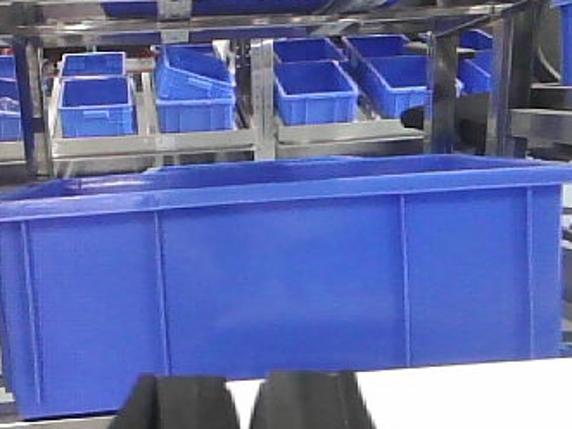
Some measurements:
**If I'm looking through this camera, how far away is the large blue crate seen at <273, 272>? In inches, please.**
25.7 inches

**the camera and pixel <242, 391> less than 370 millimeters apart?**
no

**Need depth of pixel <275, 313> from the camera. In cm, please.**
65.9 centimeters

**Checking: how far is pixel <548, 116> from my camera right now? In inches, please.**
47.8 inches

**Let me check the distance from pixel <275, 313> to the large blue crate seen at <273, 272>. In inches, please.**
1.3 inches

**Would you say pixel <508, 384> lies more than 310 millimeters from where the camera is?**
yes

